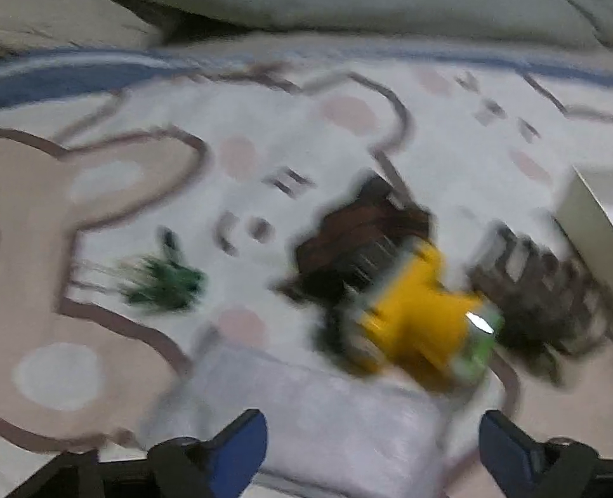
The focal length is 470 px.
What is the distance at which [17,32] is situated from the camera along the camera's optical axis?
41.7 centimetres

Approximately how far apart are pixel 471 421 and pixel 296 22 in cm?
54.7

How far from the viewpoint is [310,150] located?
0.391 metres

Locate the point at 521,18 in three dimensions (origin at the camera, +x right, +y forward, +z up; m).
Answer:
(0.311, 0.611, 0.365)

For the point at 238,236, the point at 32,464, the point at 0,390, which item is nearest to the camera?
the point at 32,464

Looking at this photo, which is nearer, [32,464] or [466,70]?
[32,464]

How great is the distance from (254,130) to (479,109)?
0.717 feet

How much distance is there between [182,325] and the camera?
0.929 feet

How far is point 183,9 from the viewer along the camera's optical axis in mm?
552

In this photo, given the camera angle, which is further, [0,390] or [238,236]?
[238,236]

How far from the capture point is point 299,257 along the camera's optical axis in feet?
0.918

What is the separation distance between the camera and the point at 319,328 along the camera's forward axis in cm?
28.1

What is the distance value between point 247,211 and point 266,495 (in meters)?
0.204

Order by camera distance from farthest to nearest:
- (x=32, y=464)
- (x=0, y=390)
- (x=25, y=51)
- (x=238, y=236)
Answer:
(x=25, y=51) > (x=238, y=236) > (x=0, y=390) > (x=32, y=464)

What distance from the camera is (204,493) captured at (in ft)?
0.260

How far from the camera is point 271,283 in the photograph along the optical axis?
30.5 centimetres

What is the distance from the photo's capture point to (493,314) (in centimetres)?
23.4

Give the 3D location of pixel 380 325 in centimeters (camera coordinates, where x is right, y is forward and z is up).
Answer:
(3.8, 23.8, -3.9)

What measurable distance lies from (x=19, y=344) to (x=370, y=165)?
0.966 ft

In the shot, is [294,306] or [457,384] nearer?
[457,384]

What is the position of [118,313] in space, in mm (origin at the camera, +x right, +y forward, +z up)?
(-121, 286, -38)

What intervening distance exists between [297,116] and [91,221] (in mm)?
196

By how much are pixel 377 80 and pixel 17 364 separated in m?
0.387
